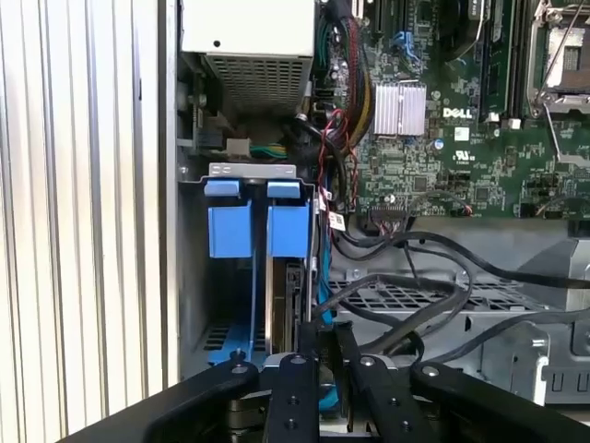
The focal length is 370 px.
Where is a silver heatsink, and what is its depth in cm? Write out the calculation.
Location: (400, 103)
Edges: (400, 83), (400, 134)
Size in pixels = 134 − 83 = 51 px
True size ≈ 4.3 cm
Depth = focal length × true size ÷ size in pixels = 370 × 4.3 ÷ 51 = 31.2 cm
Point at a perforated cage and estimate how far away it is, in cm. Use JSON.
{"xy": [261, 85], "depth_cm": 21.7}
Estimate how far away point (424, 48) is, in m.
0.31
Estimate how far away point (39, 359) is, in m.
0.33
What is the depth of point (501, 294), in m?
0.30
